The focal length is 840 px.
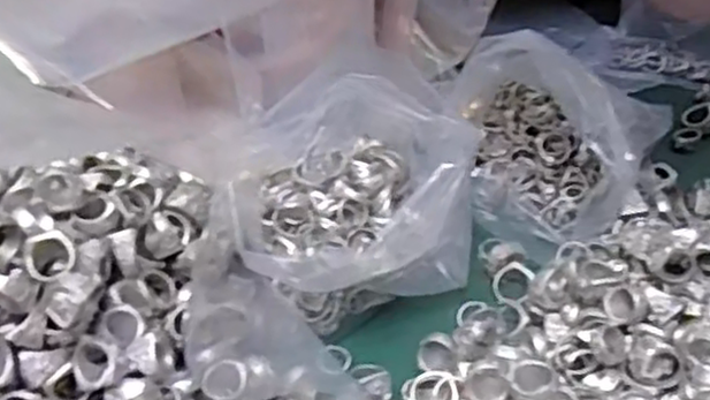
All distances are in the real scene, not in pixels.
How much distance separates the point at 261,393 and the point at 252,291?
0.069 metres

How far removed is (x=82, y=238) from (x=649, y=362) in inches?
12.45

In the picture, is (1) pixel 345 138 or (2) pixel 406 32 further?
(2) pixel 406 32

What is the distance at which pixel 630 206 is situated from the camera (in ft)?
1.857

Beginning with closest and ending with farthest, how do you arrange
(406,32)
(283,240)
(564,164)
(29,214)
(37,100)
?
(29,214), (283,240), (37,100), (564,164), (406,32)

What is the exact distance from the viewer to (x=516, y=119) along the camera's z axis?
617 mm

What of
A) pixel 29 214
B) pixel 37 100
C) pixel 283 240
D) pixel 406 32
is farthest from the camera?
pixel 406 32

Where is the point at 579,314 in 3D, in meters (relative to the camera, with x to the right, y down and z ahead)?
(0.133, 0.068, 0.498)

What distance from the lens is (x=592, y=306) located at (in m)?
0.493

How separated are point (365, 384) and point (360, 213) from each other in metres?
0.102

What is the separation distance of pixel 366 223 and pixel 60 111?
0.219 metres

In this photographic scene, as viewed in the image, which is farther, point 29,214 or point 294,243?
point 294,243

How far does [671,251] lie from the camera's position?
48.3 centimetres

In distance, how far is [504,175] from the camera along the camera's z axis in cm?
61.3

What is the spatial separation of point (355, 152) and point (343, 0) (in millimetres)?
135

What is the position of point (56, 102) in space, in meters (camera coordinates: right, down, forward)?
(-0.198, -0.065, 0.560)

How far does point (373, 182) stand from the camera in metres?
0.517

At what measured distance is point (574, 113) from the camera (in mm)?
549

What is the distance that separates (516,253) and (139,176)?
250 millimetres

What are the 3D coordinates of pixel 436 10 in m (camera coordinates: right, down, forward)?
(0.076, -0.174, 0.775)

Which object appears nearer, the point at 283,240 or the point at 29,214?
the point at 29,214

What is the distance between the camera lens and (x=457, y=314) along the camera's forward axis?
538mm

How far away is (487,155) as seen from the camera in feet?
2.050
